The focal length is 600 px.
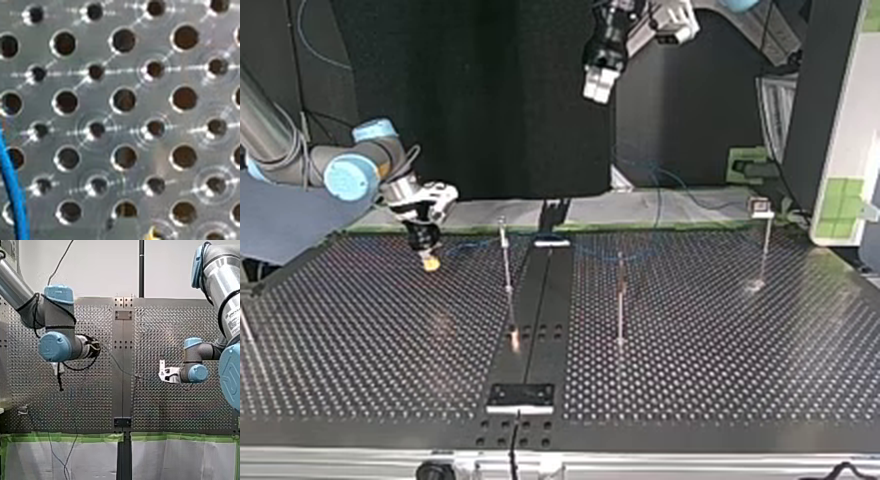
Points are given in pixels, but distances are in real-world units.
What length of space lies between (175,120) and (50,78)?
0.04m

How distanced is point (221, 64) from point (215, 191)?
4.3 cm

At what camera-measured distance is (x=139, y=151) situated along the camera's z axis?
8.28 inches

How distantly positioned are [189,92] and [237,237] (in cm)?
5.3

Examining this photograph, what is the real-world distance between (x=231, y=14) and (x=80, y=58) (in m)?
0.05

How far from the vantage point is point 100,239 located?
12.1cm

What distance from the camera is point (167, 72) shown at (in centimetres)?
20.7

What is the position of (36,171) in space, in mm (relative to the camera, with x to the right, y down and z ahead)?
(-30, 18, 212)

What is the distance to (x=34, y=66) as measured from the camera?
208mm

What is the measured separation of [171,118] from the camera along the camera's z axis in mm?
209

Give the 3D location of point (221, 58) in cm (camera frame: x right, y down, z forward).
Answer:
(3.3, -2.0, 20.6)

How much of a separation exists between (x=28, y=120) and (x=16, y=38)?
0.03m

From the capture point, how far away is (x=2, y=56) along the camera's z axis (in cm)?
20.8

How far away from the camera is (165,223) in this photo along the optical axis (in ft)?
0.70

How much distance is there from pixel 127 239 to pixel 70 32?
0.335ft

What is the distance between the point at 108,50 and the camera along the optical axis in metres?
0.21

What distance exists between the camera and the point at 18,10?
205 millimetres

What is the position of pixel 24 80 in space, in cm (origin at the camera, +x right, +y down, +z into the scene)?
(-3.3, -1.4, 20.8)
